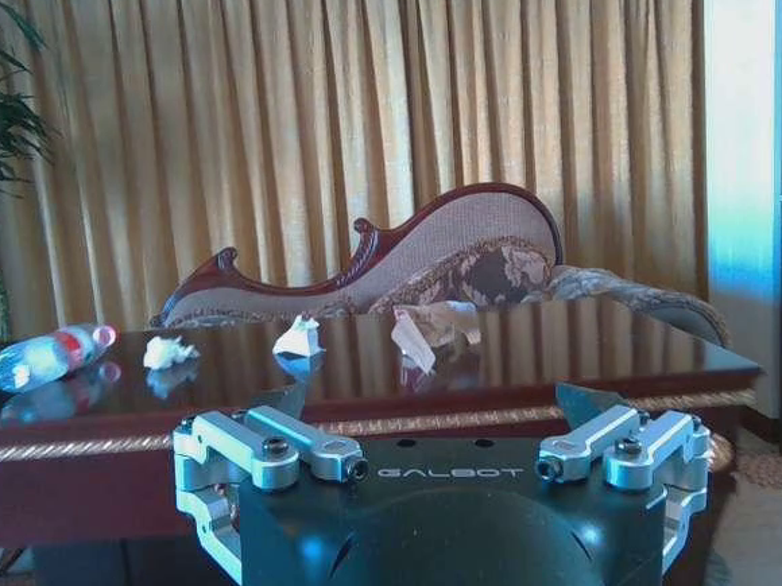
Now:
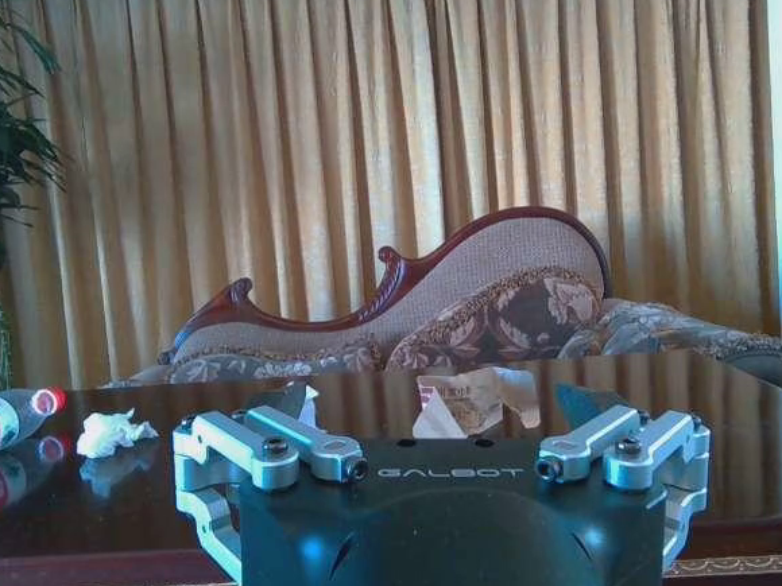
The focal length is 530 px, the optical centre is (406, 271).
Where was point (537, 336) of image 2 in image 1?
[495, 297]
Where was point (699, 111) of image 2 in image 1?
[646, 95]
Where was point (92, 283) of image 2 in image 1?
[78, 253]
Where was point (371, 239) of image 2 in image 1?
[346, 211]
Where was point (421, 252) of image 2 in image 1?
[392, 223]
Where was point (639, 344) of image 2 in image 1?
[574, 298]
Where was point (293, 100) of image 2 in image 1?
[271, 79]
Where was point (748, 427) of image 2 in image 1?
[620, 339]
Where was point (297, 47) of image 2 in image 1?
[274, 28]
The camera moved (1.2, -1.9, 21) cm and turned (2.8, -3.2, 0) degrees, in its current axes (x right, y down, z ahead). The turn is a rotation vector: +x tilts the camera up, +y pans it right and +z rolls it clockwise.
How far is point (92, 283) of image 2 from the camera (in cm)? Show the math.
Same point in image 1: (78, 253)
Lens distortion: small
Without the rotation = (78, 253) rotated by (-2.8, 3.2, 0) degrees = (118, 279)
Parallax in x = 118 − 92 = 26 px
Pixels from centre = 118 − 406 = -288 px
Depth = (focal length × move right − pixels from centre × move ahead) ÷ parallax = (530 × 1.2 − (-288) × 21) ÷ 26 = (636 − (-6048)) ÷ 26 = 6684 ÷ 26 = 257.1 cm
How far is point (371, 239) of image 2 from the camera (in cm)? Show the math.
Same point in image 1: (346, 211)
Lens distortion: small
Without the rotation = (346, 211) rotated by (-2.8, 3.2, 0) degrees = (376, 237)
Parallax in x = 376 − 371 = 5 px, too small to triangulate
Depth ≈ 251.5 cm
